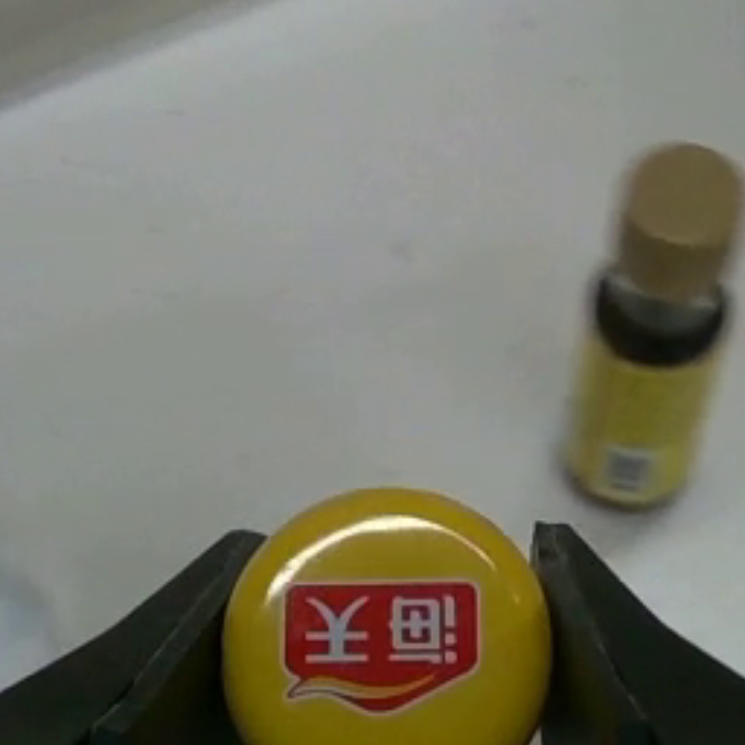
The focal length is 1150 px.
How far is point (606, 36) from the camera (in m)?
0.472
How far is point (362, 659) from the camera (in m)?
0.106
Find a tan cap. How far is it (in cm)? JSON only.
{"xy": [688, 193], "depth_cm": 25.2}
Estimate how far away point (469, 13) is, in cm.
48.2
